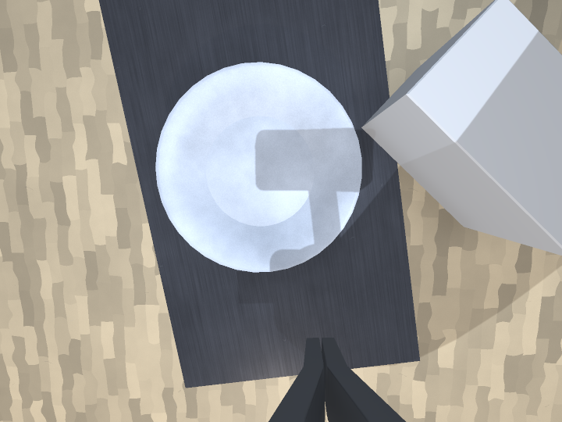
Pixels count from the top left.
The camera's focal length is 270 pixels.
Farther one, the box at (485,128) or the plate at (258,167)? Looks like the plate.
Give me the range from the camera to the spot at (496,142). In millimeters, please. The spot at (496,142) sits about 141 mm away.
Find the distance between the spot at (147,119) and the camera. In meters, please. I'd estimate 0.244 m.
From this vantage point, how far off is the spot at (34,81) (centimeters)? Somewhere near 24.6 cm.
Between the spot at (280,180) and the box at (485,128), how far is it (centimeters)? 14.7 cm or so.
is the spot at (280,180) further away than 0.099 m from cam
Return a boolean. true
